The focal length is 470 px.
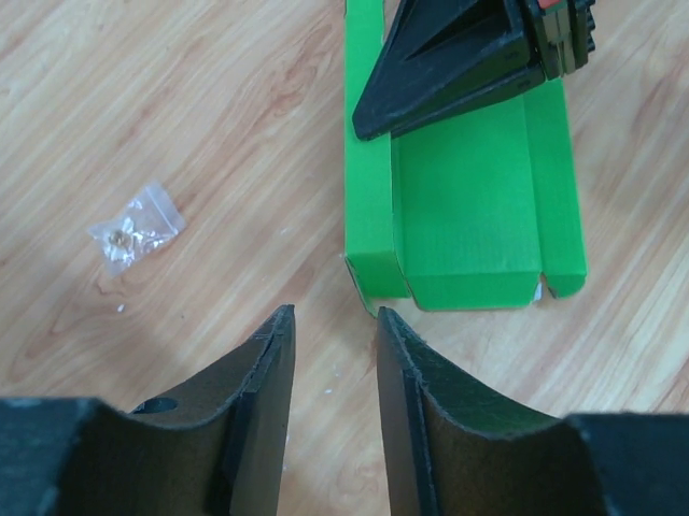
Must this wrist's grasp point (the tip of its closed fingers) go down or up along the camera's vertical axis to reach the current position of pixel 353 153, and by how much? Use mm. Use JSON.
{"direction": "up", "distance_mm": 67}

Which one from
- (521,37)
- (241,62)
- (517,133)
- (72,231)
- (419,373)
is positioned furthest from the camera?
(241,62)

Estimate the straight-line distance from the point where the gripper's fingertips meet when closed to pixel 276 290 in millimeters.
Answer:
146

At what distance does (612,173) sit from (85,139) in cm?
36.1

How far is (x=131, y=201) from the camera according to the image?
1.039 feet

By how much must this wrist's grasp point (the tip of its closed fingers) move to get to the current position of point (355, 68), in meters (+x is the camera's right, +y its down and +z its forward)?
(0.008, -0.109, 0.071)

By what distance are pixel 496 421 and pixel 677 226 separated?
272 mm

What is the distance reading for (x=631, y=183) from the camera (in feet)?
0.93

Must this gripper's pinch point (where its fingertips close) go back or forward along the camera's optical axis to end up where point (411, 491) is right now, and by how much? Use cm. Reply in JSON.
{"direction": "back", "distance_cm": 7.5}

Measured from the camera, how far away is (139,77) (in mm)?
349

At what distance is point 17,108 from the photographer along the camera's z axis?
0.35 m

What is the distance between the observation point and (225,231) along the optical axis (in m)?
0.30

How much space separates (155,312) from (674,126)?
347 mm

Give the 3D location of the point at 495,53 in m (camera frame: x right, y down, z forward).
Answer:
(0.055, -0.074, 0.169)

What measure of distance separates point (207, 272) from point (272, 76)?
0.489 feet

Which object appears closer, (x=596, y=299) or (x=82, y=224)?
(x=596, y=299)

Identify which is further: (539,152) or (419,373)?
(539,152)

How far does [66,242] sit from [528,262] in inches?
11.85

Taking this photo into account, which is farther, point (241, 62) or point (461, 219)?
point (241, 62)

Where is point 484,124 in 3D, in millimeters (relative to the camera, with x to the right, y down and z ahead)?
(88, -85, 295)

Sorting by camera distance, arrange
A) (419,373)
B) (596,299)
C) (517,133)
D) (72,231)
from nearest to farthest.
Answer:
(419,373)
(596,299)
(517,133)
(72,231)

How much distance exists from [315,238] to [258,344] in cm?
19.2

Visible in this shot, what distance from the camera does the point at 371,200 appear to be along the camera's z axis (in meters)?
0.21

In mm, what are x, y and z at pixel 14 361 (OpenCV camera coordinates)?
(-215, 68, 297)

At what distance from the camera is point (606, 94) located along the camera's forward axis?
30.1 centimetres

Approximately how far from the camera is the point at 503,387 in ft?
0.85

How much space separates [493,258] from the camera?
27.2cm
